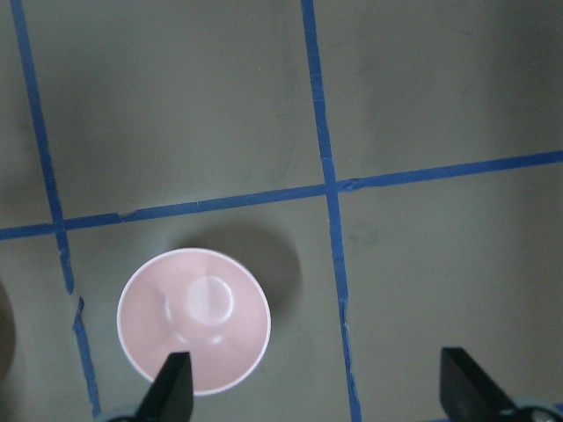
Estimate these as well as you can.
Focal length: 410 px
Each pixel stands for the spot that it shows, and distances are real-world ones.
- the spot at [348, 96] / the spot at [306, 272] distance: 158 millimetres
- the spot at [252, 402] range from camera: 385 millimetres
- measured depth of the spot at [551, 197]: 357 millimetres
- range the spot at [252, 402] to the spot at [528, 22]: 413 millimetres
